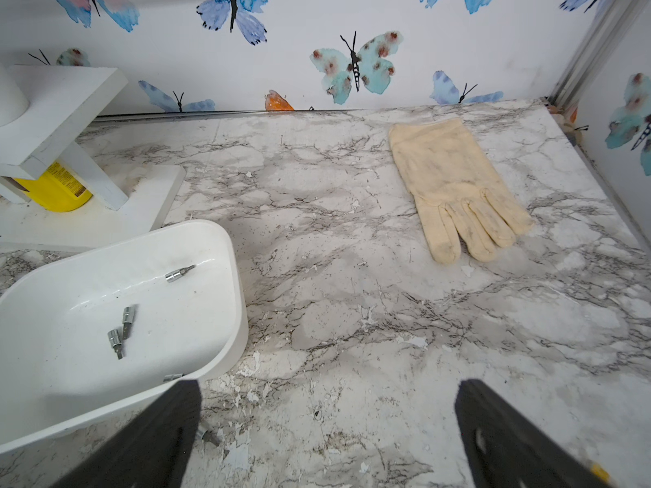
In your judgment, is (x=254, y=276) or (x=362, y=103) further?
(x=362, y=103)

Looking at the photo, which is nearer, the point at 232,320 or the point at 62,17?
the point at 232,320

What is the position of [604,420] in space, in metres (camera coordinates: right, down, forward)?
(0.253, 0.150, 0.253)

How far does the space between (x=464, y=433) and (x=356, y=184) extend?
35.0cm

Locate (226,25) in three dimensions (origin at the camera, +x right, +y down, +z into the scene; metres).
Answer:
(-0.163, -0.331, 0.439)

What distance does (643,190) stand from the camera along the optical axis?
0.397m

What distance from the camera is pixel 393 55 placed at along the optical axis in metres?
0.461

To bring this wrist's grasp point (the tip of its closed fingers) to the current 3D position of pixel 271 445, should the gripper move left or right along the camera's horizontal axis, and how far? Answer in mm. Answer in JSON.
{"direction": "left", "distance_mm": 49}

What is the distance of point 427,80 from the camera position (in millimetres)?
486

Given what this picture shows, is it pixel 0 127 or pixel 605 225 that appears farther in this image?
pixel 605 225

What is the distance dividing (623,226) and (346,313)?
367mm

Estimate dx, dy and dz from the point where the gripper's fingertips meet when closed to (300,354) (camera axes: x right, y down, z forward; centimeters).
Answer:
(-2.6, 6.1, 19.9)

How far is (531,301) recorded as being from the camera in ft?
1.019

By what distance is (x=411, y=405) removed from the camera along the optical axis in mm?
267

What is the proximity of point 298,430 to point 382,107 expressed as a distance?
0.504 m

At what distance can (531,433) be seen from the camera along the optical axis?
2.83 inches

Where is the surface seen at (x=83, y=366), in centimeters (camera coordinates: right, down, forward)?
(-26.6, 12.5, 29.6)

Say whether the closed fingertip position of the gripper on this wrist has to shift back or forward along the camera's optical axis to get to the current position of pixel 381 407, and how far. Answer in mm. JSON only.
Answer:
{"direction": "forward", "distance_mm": 171}

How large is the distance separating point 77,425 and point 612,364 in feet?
1.597

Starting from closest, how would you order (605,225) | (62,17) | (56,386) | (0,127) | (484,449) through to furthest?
(484,449), (0,127), (56,386), (605,225), (62,17)

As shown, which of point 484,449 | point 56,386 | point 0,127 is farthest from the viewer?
point 56,386

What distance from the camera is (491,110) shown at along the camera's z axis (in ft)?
1.587

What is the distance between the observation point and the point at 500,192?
37.6cm

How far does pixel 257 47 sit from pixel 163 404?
52.7 centimetres

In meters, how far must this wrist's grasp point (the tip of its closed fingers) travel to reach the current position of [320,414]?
0.200

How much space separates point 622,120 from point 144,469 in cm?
65.0

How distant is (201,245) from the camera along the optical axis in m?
0.335
